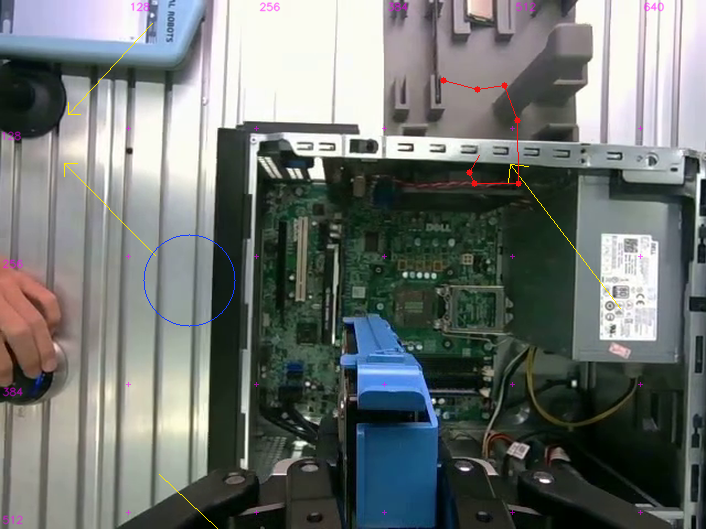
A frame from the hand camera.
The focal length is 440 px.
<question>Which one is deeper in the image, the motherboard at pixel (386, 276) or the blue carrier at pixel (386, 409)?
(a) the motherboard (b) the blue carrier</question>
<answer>a</answer>
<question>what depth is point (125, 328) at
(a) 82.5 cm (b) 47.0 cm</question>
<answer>b</answer>
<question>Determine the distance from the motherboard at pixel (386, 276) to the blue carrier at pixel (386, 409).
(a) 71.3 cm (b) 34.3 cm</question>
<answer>b</answer>
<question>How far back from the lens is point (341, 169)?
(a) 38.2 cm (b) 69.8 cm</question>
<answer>a</answer>
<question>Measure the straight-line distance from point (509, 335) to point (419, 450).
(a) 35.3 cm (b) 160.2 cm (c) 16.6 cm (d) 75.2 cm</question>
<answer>a</answer>
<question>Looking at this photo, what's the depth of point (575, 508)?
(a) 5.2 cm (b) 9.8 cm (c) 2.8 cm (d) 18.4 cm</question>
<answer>b</answer>
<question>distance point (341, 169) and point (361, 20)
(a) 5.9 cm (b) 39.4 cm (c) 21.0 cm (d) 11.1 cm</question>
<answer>c</answer>
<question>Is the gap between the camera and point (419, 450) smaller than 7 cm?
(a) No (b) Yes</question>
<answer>a</answer>
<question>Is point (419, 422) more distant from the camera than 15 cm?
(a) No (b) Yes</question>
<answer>a</answer>
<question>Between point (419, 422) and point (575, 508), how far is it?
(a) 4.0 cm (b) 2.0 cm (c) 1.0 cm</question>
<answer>a</answer>
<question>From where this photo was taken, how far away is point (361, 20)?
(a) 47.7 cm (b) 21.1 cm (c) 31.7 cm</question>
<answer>a</answer>
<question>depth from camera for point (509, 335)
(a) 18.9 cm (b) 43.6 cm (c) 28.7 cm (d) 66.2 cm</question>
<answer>b</answer>
